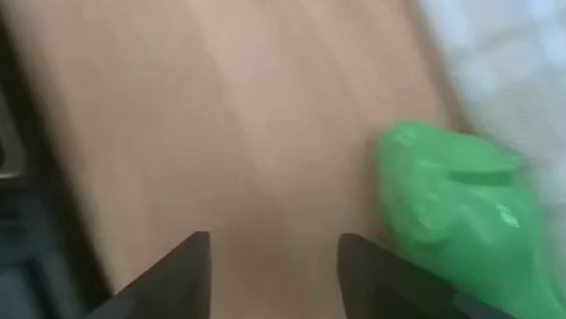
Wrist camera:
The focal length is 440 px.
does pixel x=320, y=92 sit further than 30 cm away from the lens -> No.
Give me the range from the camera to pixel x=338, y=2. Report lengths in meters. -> 0.116 m.
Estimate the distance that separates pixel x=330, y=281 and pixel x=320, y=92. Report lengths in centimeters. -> 5.0 cm.
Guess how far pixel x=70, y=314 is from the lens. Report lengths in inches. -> 4.4 in.
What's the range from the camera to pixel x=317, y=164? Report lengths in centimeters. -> 11.6 cm.
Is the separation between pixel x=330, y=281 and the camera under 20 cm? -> Yes.
